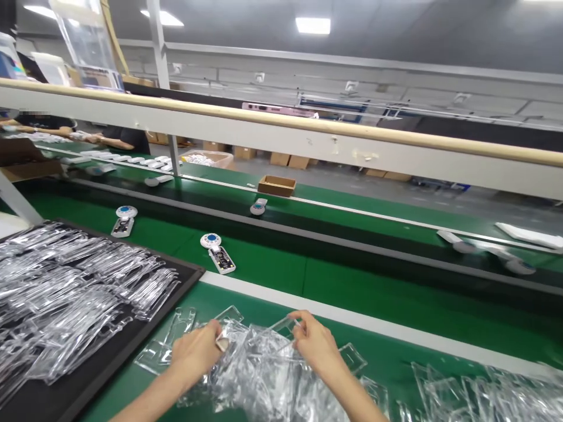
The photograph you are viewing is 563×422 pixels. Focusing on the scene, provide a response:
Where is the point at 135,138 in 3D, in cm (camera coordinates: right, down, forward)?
(-118.7, -79.4, 133.4)

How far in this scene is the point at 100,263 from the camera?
41.3 cm

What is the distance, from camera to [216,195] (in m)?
1.043

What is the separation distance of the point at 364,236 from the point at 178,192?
3.679 ft

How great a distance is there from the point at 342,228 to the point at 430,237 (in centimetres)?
42.7

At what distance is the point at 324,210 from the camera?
1005 mm

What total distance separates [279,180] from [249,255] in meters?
0.757

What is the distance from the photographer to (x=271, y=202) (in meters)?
0.997

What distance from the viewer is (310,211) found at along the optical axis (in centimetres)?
99.4

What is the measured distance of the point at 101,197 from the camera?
0.822m

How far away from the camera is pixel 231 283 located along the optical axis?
0.489 m

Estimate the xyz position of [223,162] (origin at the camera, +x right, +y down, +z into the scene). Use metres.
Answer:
(-0.527, -0.587, 1.594)

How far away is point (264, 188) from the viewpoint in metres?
1.039

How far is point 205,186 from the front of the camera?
1.114m

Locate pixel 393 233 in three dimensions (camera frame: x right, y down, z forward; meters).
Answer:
(0.554, 0.146, 0.999)

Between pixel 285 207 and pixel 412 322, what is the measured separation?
0.694m
